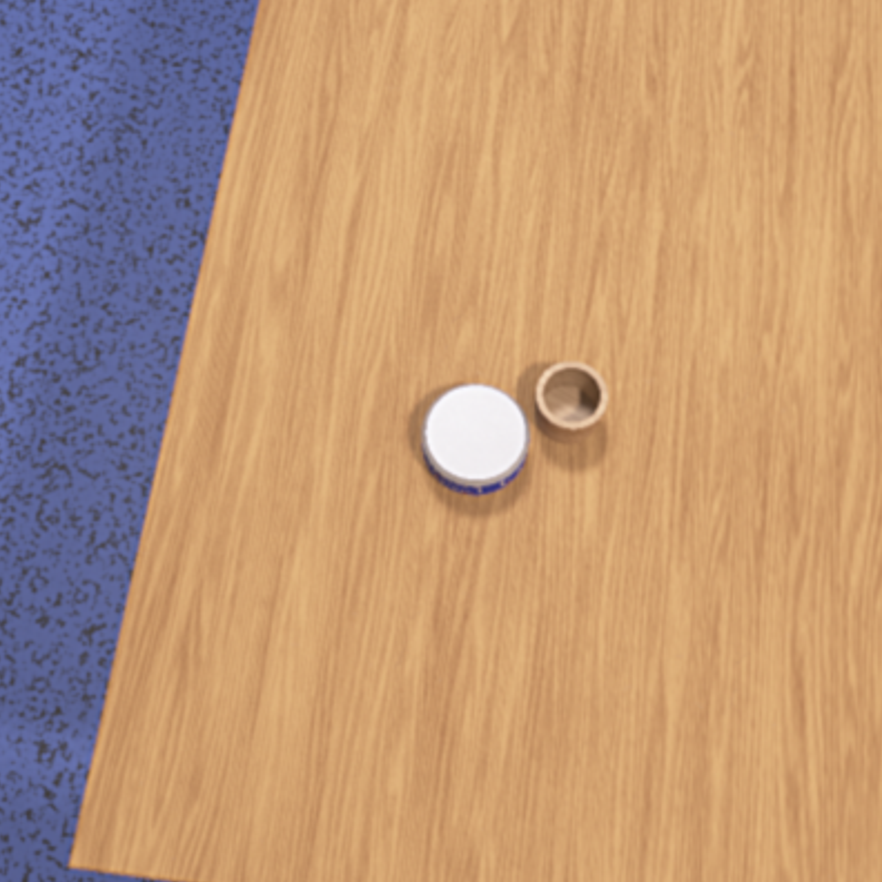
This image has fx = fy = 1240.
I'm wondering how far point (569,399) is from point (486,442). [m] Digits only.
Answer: 0.09
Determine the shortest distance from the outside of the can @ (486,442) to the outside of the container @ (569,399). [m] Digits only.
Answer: 0.01
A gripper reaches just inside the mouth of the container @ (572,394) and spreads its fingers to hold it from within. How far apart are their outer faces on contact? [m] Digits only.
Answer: 0.05
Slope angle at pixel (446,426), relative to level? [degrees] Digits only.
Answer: 0
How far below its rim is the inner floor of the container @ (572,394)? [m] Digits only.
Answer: 0.04
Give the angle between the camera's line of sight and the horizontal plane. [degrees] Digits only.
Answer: 71
